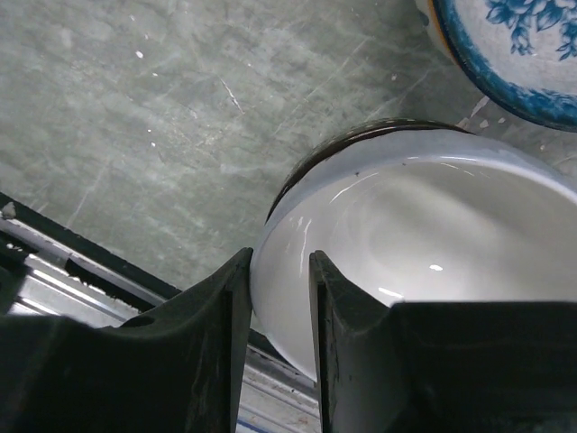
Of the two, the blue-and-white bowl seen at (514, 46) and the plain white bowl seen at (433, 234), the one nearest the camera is the blue-and-white bowl.
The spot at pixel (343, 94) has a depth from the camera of 17.6cm.
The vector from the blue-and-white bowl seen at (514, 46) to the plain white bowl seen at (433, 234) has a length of 8.2cm.
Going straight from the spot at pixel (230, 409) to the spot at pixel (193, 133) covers 14.3cm.
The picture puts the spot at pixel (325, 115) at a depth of 18.1cm.
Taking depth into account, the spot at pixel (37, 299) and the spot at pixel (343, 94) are 24.4cm apart.
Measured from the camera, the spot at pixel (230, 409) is 8.1cm away.
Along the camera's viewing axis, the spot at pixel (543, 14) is 13.2cm out.
